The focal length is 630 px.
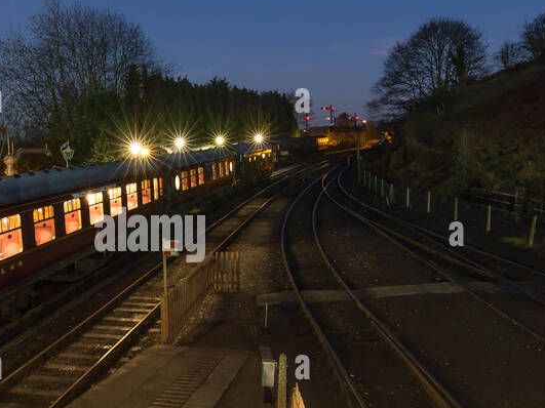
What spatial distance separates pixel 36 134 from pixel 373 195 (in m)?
26.7

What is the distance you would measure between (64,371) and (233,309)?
6.40 m

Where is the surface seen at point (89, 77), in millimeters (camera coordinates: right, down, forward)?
(-14033, -9652, 48044)

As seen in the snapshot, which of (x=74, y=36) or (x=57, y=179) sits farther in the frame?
(x=74, y=36)

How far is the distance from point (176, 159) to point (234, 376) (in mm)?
23761

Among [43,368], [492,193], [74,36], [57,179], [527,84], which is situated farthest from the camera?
[527,84]

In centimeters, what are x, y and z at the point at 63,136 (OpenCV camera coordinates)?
(-1579, -511, 4654)

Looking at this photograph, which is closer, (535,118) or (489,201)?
(489,201)

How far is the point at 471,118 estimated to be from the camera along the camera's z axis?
60954 mm

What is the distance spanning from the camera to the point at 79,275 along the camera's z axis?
19.9 meters

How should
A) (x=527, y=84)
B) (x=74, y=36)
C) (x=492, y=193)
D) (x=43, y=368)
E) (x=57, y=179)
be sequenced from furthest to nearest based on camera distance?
(x=527, y=84)
(x=74, y=36)
(x=492, y=193)
(x=57, y=179)
(x=43, y=368)

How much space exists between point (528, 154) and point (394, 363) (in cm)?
3565

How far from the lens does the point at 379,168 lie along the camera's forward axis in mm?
65445

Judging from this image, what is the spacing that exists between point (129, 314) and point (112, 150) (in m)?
30.3

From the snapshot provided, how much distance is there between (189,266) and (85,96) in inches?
1099

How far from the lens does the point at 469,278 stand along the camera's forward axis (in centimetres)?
2112

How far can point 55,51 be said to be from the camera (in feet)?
153

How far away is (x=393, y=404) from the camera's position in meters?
11.0

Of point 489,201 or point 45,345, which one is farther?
point 489,201

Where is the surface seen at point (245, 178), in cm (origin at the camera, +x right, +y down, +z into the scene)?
(-276, -221, 6013)

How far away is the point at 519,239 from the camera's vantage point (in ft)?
92.3

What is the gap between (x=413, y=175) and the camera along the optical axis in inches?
2125

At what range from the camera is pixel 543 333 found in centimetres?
1523
